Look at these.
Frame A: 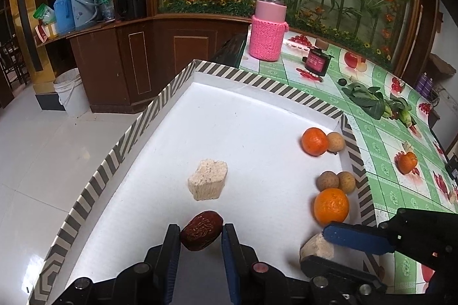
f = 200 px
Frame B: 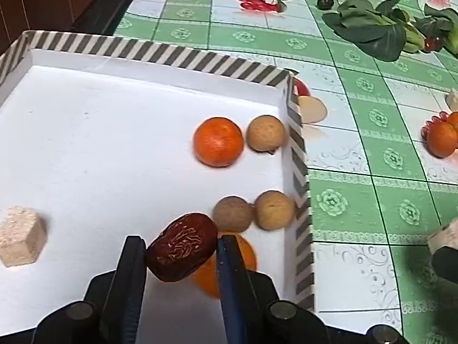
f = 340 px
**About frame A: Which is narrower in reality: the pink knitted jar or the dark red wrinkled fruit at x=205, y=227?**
the dark red wrinkled fruit

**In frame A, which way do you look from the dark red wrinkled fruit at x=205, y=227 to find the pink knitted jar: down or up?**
up

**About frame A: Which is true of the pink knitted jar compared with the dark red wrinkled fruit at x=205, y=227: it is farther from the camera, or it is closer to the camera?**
farther

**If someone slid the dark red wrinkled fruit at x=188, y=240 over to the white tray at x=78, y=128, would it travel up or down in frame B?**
up

